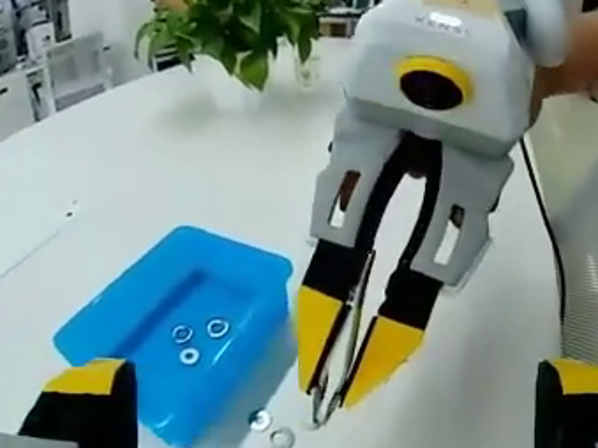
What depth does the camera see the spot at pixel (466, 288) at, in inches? 12.8 in
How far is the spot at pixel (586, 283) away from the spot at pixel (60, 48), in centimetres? 277.4 cm
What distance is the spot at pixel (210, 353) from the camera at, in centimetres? 28.0 cm
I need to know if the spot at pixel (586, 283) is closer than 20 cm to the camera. no
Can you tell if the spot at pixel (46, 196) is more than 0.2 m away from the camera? yes
